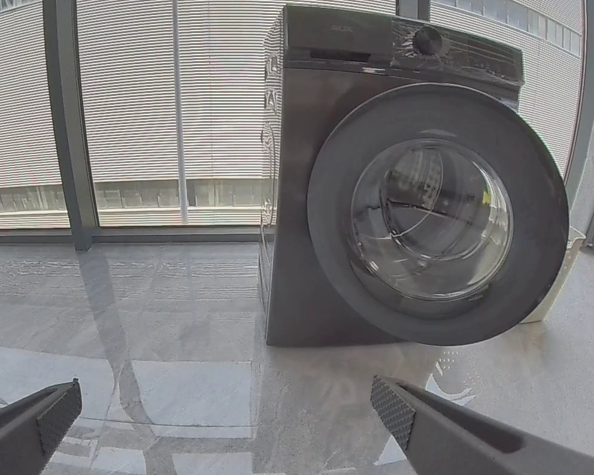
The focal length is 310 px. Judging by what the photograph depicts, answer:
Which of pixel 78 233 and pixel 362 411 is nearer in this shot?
pixel 362 411

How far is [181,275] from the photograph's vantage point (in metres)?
1.136

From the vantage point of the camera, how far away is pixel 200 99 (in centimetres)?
119.5

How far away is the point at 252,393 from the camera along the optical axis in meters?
0.714

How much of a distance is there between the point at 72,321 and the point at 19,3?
4.505ft

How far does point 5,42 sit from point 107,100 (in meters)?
0.582

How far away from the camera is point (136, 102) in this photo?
3.725ft

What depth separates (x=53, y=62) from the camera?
0.844m

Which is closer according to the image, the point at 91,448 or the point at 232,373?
the point at 91,448

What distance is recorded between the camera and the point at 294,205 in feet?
2.194

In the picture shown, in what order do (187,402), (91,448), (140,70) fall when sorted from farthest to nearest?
(140,70)
(187,402)
(91,448)

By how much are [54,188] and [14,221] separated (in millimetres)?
356

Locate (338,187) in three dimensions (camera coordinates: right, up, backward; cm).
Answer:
(8.5, 10.1, -64.4)

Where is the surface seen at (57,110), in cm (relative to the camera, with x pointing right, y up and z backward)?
(-91.9, 51.4, -92.8)

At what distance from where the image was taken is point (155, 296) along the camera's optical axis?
1.003 metres

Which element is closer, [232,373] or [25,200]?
[232,373]

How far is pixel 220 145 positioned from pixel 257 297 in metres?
0.685

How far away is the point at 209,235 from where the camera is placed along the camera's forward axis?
1.397 meters

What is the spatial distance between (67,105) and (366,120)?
1.133 meters

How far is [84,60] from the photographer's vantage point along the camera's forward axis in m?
0.995

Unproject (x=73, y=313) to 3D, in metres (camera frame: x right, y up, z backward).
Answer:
(-0.729, -0.266, -0.843)

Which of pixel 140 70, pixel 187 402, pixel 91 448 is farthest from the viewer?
pixel 140 70

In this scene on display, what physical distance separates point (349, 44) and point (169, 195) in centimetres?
108.6
